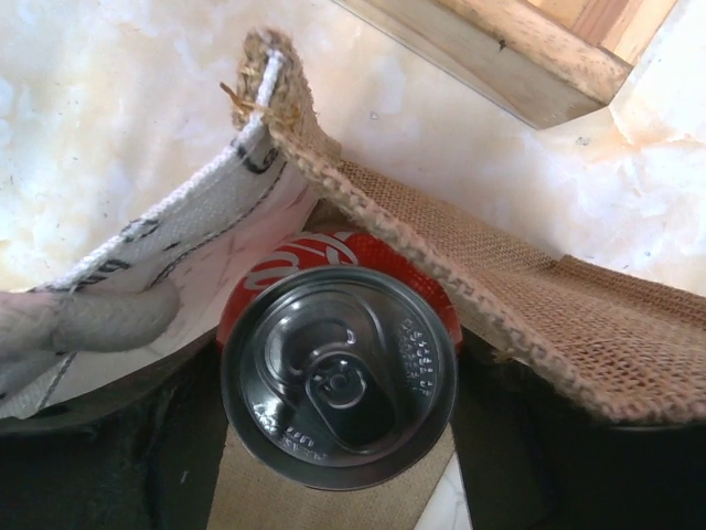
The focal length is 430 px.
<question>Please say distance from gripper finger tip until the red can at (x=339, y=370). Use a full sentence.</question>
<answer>The red can at (x=339, y=370) lies roughly 5.1 centimetres from the fingertips.</answer>
